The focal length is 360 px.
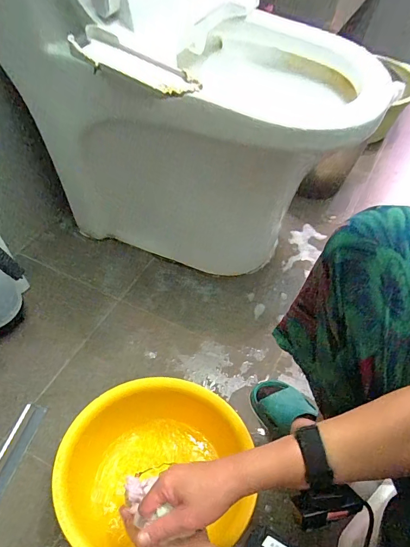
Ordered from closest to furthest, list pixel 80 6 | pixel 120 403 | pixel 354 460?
pixel 354 460
pixel 120 403
pixel 80 6

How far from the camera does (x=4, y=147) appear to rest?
2.880 ft

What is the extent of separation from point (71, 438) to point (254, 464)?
1.058ft

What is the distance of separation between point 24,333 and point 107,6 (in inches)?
22.86

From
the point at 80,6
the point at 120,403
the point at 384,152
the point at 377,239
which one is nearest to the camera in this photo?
the point at 377,239

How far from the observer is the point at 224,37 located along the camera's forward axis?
34.61 inches

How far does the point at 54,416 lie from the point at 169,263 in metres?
0.453

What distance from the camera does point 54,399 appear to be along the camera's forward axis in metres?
0.664

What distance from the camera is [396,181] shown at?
52.96 inches

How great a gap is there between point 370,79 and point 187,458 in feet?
2.749

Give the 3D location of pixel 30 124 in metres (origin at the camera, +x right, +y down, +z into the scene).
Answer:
(-0.367, -0.282, 0.860)

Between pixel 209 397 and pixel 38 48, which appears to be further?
pixel 38 48

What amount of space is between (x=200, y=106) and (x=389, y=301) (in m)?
0.425

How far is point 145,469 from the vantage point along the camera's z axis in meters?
0.586

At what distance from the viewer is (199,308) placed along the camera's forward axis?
859 mm

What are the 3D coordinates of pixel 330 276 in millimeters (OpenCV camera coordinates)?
(141, 14, 426)

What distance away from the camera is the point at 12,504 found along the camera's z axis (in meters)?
0.525

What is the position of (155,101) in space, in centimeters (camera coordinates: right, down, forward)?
(-8.2, -24.8, 67.4)

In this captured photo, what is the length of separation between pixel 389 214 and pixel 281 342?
22.1cm

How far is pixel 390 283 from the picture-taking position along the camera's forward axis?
1.234 ft

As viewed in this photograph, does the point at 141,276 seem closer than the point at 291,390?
No

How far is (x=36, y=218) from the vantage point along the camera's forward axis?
0.954m

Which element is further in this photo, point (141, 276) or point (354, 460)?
point (141, 276)
